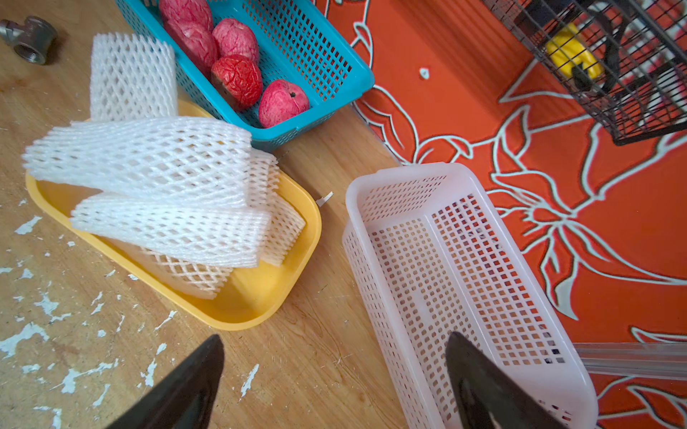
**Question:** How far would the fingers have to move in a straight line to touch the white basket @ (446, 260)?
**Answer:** Looks like 15.7 in.

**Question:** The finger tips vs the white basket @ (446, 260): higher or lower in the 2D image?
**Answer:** In the 2D image, the finger tips appear lower than the white basket @ (446, 260).

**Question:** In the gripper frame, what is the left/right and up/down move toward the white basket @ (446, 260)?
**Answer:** Shift 7.8 in right and 7.3 in down.

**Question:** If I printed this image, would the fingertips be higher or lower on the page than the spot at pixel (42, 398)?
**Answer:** In the image, the fingertips appear higher than the spot at pixel (42, 398).

